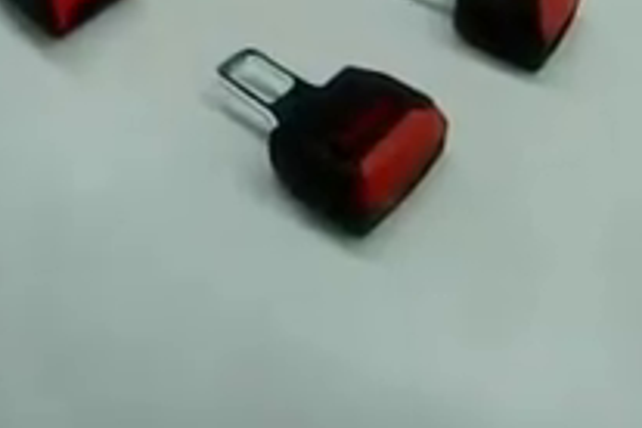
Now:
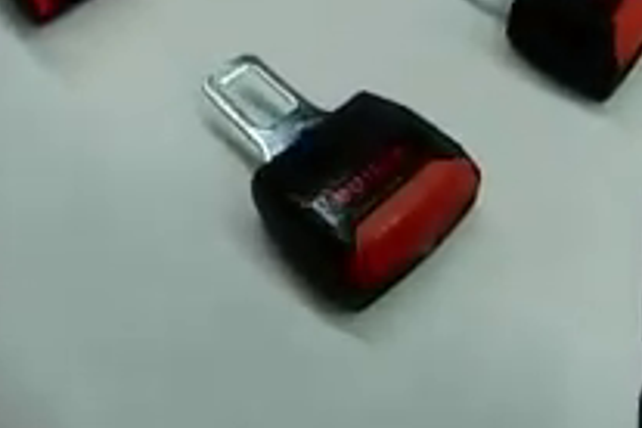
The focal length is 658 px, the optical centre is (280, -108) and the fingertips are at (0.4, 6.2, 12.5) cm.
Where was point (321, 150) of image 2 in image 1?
[322, 110]
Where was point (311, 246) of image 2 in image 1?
[321, 184]
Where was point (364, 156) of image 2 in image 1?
[360, 108]
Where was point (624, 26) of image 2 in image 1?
[548, 13]
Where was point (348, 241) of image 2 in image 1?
[354, 172]
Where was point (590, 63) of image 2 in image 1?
[523, 44]
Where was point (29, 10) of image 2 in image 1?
[47, 25]
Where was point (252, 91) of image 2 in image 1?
[256, 76]
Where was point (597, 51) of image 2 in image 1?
[527, 34]
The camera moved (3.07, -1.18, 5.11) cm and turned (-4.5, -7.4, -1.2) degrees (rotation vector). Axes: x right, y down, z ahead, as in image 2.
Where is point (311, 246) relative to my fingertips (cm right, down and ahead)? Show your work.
In image 1: (321, 184)
Lens distortion: too large to triangulate
Depth ≈ 15.1 cm
Right of the camera ≈ 0.8 cm
Down from the camera ≈ 9.1 cm
Offset = (right, down, depth) − fingertips = (0.8, 9.1, 15.1) − (0.4, 6.2, 12.5) = (0.4, 2.9, 2.6) cm
Between the fingers? no
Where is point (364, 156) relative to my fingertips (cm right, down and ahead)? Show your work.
In image 1: (360, 108)
Lens distortion: significant, but it mostly cancels in the depth
With the camera's turn undone = (360, 108) rotated by (4.5, 7.4, 1.2) degrees = (441, 59)
Parallax in y = 59 − 156 = -97 px
Pixels from centre = 59 − (-108) = 167 px
Depth = (focal length × move down − pixels from centre × move ahead) / parallax = (658 × (-1.18) − 167 × 5.11) / (-97) = (-776.44 − 853.37) / (-97) = -1629.81 / (-97) = 16.8 cm
Right of the camera ≈ 2.3 cm
Down from the camera ≈ 7.2 cm
Offset = (right, down, depth) − fingertips = (2.3, 7.2, 16.8) − (0.4, 6.2, 12.5) = (1.9, 1.0, 4.3) cm
Between the fingers? no
